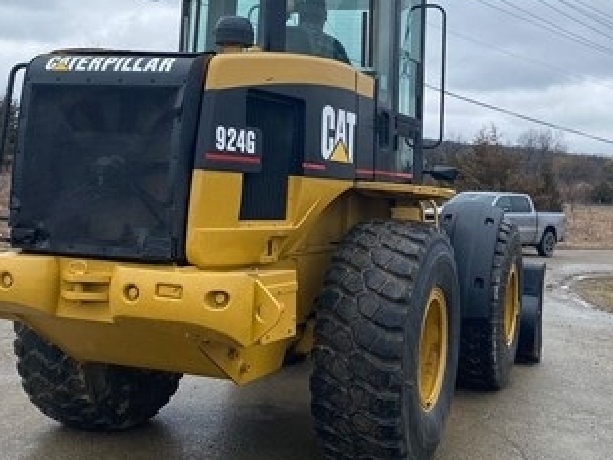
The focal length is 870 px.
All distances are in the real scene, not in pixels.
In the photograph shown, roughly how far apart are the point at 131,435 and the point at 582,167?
75.0 meters

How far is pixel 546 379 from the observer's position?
7237 mm

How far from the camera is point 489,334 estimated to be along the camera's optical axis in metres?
6.28

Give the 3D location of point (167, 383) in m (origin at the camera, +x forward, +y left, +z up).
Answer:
(5.49, 0.84, -0.94)

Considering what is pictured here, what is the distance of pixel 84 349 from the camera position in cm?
428

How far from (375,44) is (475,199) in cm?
229

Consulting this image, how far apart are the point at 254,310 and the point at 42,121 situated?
1431 mm

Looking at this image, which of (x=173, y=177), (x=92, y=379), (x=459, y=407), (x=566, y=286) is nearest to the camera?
(x=173, y=177)

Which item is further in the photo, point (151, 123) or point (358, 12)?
point (358, 12)

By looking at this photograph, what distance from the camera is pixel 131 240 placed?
397 centimetres

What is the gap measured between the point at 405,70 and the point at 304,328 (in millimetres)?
1919

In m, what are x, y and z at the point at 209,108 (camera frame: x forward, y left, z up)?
(3.89, 0.43, 0.54)

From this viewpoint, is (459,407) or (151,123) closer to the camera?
(151,123)

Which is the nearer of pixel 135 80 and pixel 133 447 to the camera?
pixel 135 80

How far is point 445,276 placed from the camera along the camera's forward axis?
4936mm

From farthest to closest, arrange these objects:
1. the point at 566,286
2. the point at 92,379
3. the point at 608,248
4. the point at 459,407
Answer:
1. the point at 608,248
2. the point at 566,286
3. the point at 459,407
4. the point at 92,379

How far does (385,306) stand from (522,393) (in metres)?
2.97

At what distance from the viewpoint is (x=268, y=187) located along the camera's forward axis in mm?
4211

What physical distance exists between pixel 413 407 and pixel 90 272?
5.54ft

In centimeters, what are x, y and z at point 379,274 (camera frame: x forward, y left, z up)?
(421, -36, -21)

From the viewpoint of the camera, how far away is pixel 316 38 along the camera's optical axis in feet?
16.6

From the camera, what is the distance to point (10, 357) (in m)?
7.57

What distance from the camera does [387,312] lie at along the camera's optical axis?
412 centimetres
